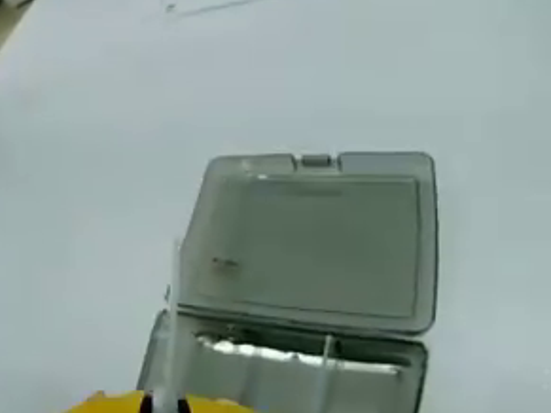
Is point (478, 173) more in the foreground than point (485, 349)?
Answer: no
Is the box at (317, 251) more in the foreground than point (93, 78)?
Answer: yes
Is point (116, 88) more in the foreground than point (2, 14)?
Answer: yes
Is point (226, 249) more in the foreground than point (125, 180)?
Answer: yes
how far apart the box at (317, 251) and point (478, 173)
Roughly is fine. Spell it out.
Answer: five inches
